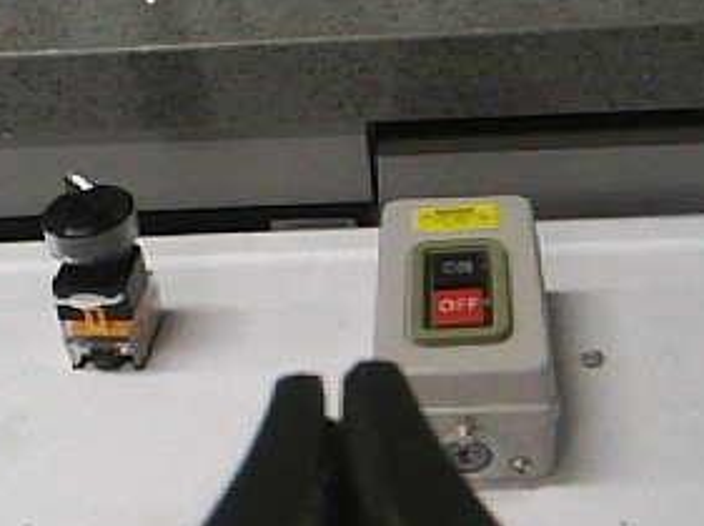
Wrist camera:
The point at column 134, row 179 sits 548 mm from the camera.
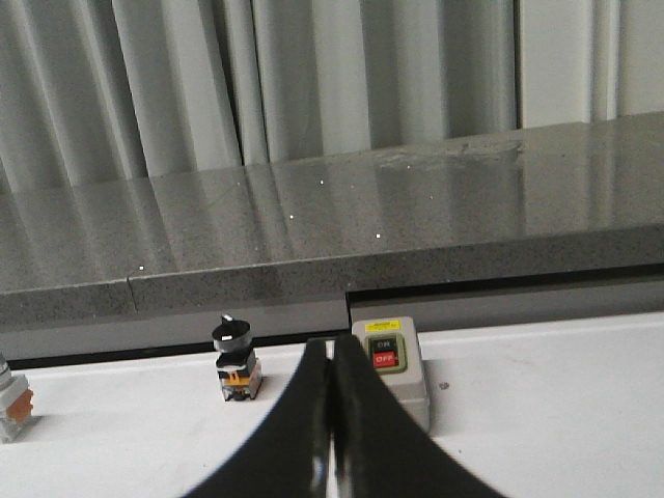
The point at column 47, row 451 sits 438 mm from the camera.
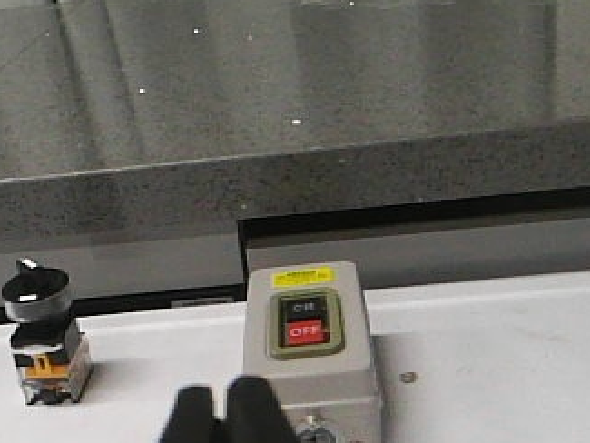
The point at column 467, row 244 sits 534 mm from the camera.
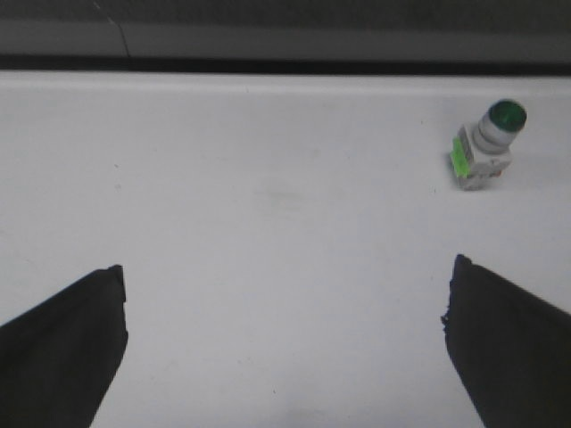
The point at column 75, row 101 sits 384 mm from the camera.
